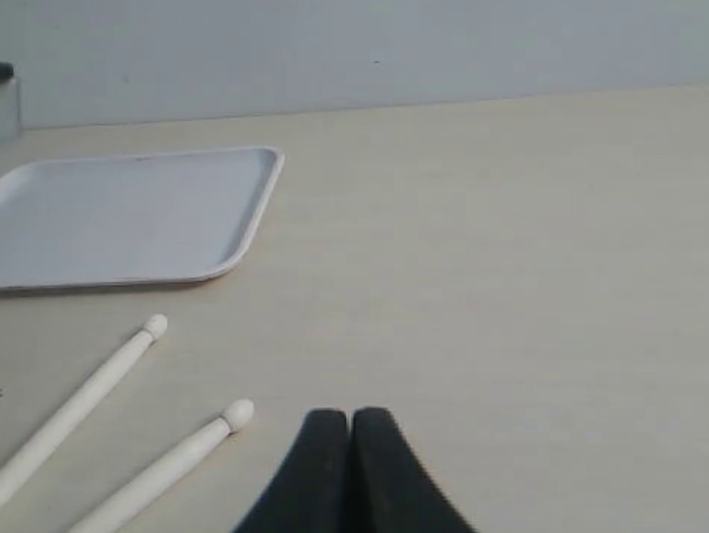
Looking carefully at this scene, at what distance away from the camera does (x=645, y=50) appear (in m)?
0.64

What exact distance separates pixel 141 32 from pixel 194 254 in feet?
0.96

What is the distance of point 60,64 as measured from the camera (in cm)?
73.5

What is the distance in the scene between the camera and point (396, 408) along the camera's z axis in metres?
0.38

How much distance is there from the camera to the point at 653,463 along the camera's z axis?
32.9 cm

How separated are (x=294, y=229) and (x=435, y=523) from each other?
459 mm

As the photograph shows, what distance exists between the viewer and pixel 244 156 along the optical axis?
0.64 meters

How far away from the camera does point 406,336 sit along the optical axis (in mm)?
421

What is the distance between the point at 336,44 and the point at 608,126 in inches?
9.88

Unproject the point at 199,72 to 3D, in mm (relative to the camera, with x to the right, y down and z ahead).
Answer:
(-151, -189, 714)

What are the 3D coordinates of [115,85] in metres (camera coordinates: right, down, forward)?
(-0.240, -0.182, 0.739)

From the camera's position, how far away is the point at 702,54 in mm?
630

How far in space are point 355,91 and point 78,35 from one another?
0.28 meters

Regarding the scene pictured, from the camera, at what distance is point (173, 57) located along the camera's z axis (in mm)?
710

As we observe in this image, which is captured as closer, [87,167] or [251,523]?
[251,523]

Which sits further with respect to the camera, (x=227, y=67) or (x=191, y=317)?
(x=227, y=67)

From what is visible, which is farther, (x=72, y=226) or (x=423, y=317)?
(x=72, y=226)

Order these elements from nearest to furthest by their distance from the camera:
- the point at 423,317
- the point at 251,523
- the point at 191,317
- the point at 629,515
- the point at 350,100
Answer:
1. the point at 251,523
2. the point at 629,515
3. the point at 423,317
4. the point at 191,317
5. the point at 350,100

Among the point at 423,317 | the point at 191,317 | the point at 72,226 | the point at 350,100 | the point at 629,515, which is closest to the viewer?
the point at 629,515

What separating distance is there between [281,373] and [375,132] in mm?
312

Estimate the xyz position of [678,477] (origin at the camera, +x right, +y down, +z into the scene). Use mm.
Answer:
(139, 90, 322)

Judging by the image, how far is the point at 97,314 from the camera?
1.576 ft

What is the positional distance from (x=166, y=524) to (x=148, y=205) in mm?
315
